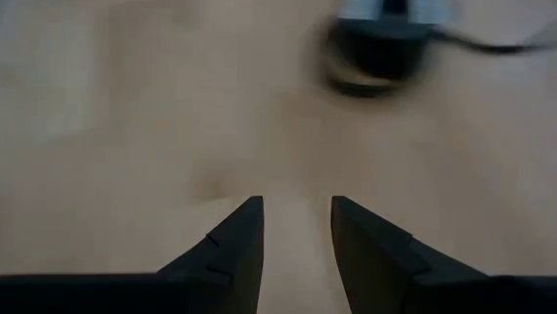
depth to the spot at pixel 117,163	20.0 cm
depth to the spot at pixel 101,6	27.9 cm
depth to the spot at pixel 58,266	17.0 cm
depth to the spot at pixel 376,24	20.2 cm
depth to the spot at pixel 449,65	22.7 cm
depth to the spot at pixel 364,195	18.3 cm
